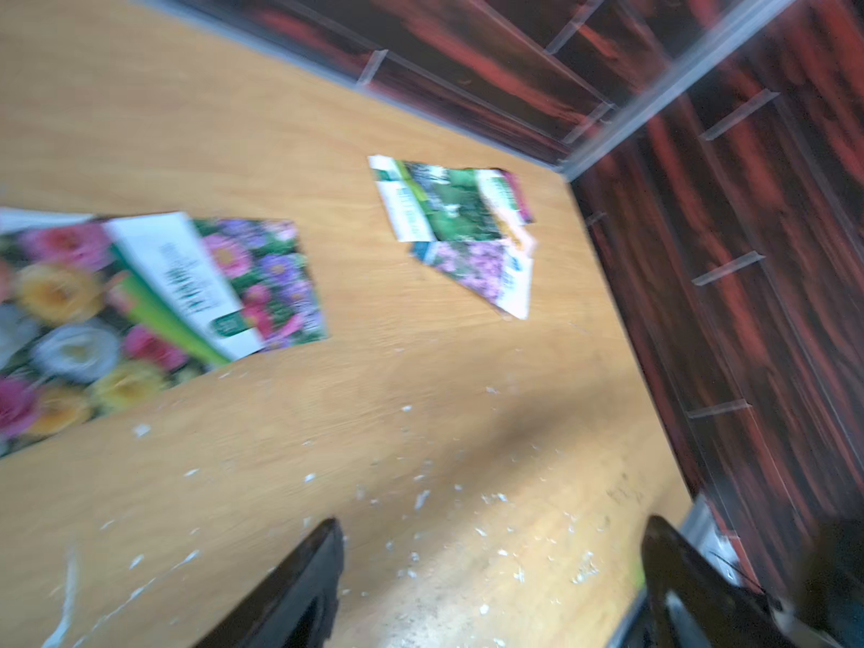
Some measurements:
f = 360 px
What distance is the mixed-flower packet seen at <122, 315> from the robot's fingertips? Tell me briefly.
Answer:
294 millimeters in a straight line.
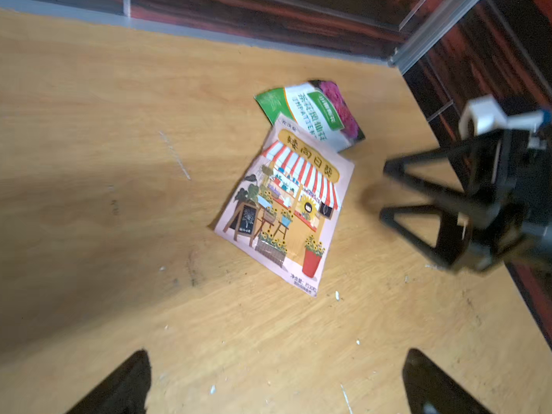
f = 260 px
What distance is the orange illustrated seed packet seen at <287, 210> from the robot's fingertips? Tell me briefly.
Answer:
186 millimeters in a straight line.
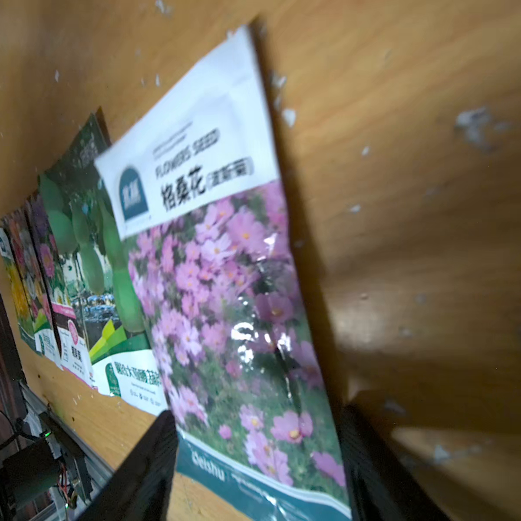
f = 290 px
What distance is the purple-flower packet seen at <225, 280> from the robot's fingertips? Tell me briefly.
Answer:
46 millimeters in a straight line.
